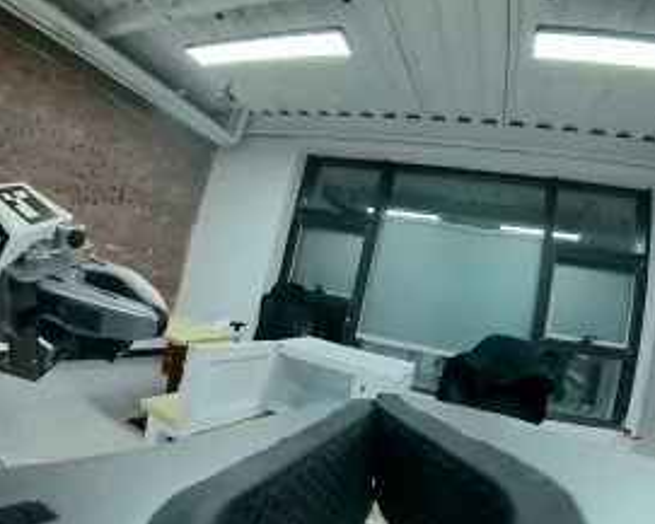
Can you measure the spot at (x=196, y=155) to the spot at (x=501, y=307), in m? A rough figure will do.
3.1 meters
Please tell me the depth of the spot at (x=561, y=257) as seen from the camera. Answer in m. A rough figure will do.
2.6 meters
Hey, which is nearer the camera, the spot at (x=520, y=85) or the spot at (x=501, y=307)?
the spot at (x=520, y=85)
From where the camera stands, is the spot at (x=196, y=155) or the spot at (x=448, y=257) closer?
the spot at (x=448, y=257)
What's the distance from my viewpoint to the spot at (x=503, y=228), in m? A rough figure will do.
2.7 meters
What depth would a depth sensor at the camera report for the spot at (x=424, y=27), in m? A rough figure will do.
1.9 meters
